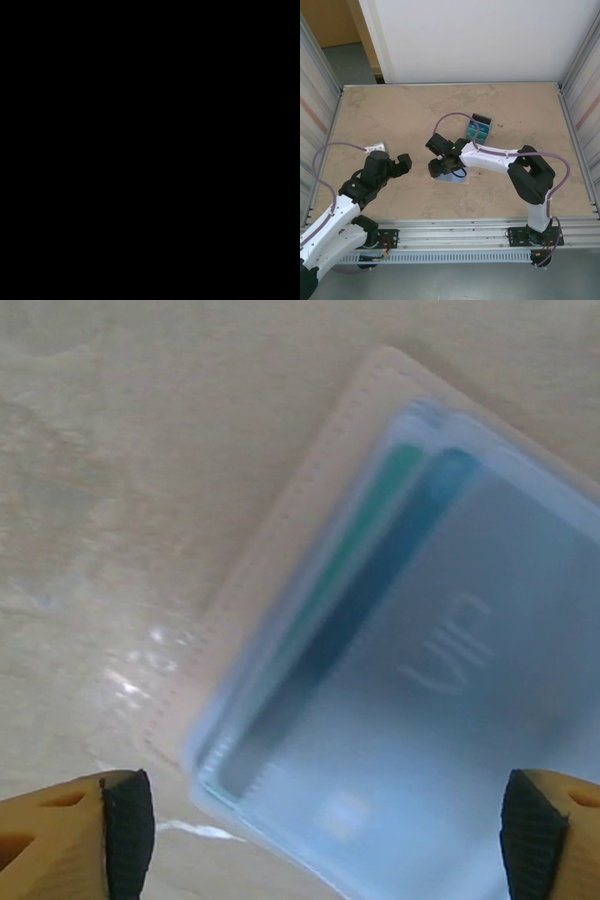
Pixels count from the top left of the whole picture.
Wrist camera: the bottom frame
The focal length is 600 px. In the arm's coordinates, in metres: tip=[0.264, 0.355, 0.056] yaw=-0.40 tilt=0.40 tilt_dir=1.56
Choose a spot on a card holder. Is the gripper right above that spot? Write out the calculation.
Card holder: pixel (282, 558)
Spot straight below the gripper: (350, 733)
Offset right in the image ≈ -0.016 m
Offset up in the image ≈ 0.036 m
Image right, in the arm's axes = (cos(yaw), sin(yaw)) = (cos(-0.40), sin(-0.40)) = (0.921, -0.389)
Image up, in the arm's axes = (-sin(yaw), cos(yaw)) = (0.389, 0.921)
Move = offset right × image right + offset up × image up = -0.016 × (0.921, -0.389) + 0.036 × (0.389, 0.921) = (-0.001, 0.039) m
Target = tip + move = (0.264, 0.355) + (-0.001, 0.039) = (0.263, 0.394) m
Distance to move = √((-0.001)² + 0.039²) = 0.039 m
Lined up (within 0.02 m)? 0.039 ≥ 0.02, so no
